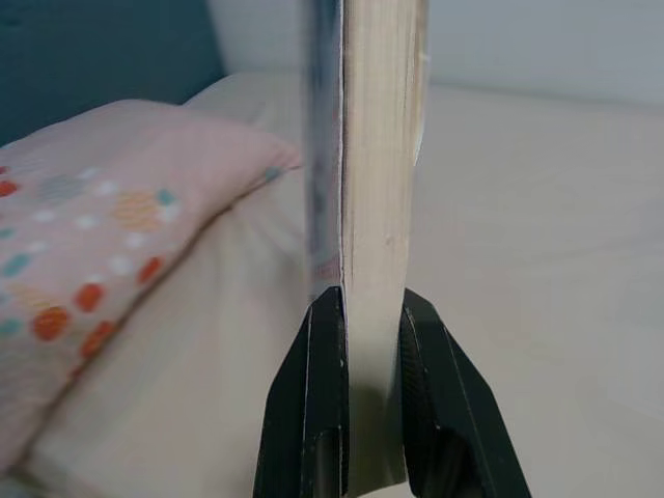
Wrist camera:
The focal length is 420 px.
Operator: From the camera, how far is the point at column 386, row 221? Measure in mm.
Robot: Approximately 80 mm
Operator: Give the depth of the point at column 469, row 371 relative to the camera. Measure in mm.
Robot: Approximately 71 mm
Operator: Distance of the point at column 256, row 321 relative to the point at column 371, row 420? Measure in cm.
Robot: Approximately 42.7 cm
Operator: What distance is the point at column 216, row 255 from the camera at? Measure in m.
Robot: Approximately 0.578 m
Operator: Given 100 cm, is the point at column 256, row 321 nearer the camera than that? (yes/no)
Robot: Yes
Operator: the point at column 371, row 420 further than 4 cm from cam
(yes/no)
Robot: Yes
